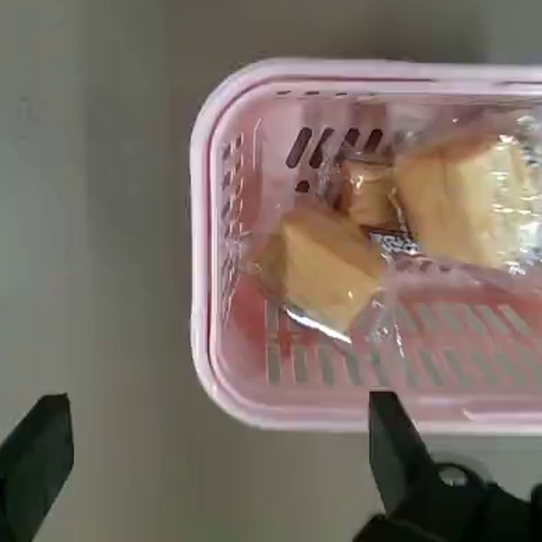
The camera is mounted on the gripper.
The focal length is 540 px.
### gripper pushed 28 cm where it points... still short of the pink basket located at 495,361?
No

### Please report the left/right offset of the pink basket from the gripper. Roughly is fine. Answer in a sentence.
Lining my fingers up with the pink basket takes a sideways move of 17 cm to the right.

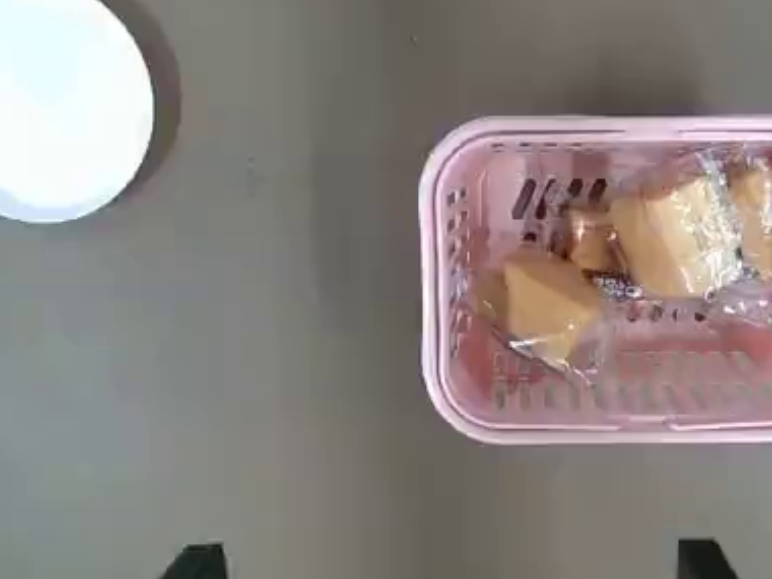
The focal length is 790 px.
### gripper pushed 68 cm where it points... still short of the pink basket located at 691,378?
No

### Please report the left/right offset of the pink basket from the gripper. Roughly is fine. Answer in a sentence.
Lining my fingers up with the pink basket takes a sideways move of 15 cm to the right.

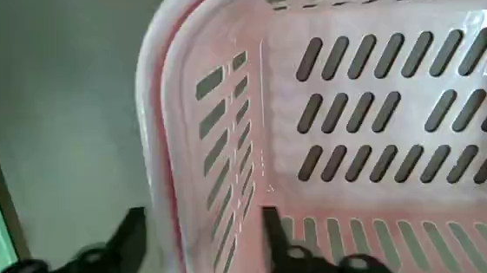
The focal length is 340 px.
### gripper pushed 20 cm where it points... still short of the basket located at 319,71?
No

### Please report the left/right offset of the basket located at 319,71 from the gripper. Roughly is fine. Answer in a sentence.
Lining my fingers up with the basket located at 319,71 takes a sideways move of 8 cm to the right.

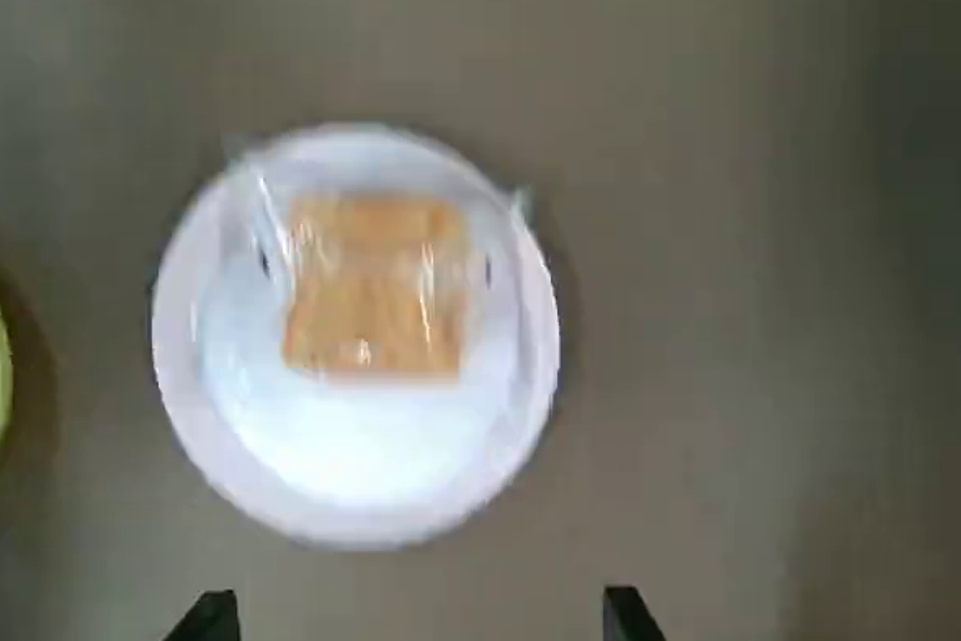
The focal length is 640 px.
### gripper pushed 20 cm where it points... still short of the white plate located at 206,277?
No

### Please report the left/right offset of the white plate located at 206,277 from the gripper. Roughly is fine. Answer in a sentence.
Lining my fingers up with the white plate located at 206,277 takes a sideways move of 11 cm to the left.

